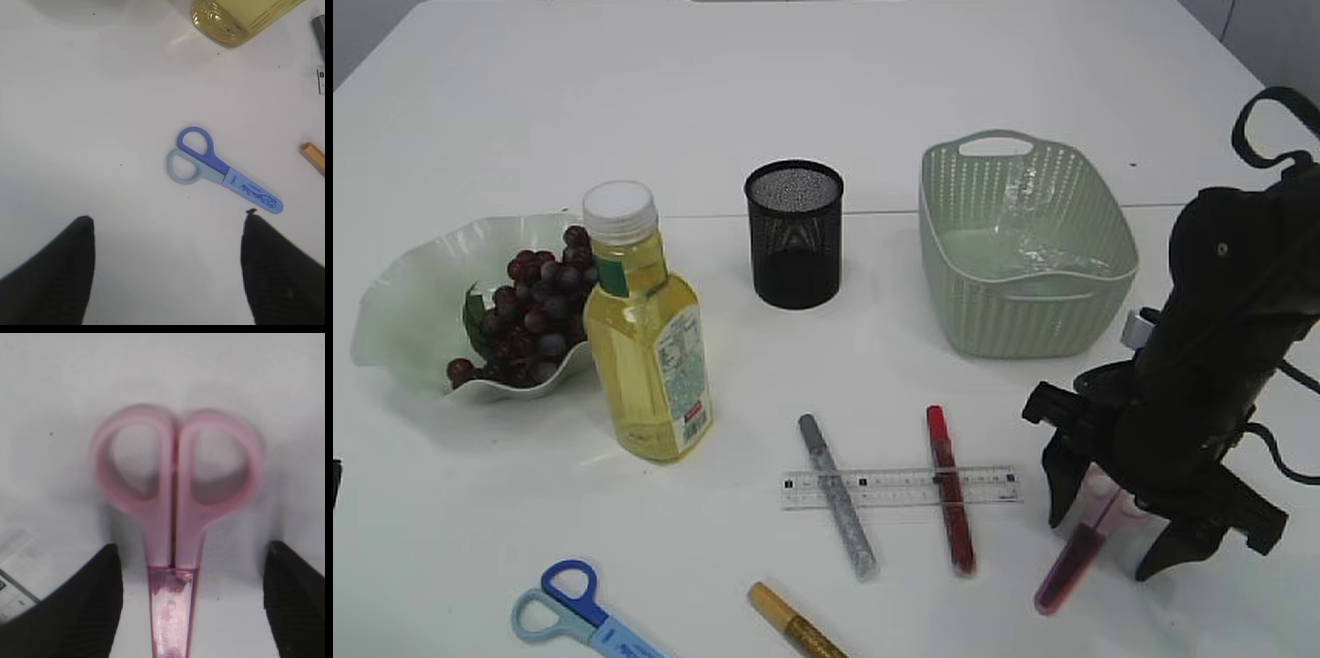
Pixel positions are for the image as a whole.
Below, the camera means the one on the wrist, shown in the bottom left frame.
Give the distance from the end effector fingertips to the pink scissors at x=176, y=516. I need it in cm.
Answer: Looks like 1.7 cm.
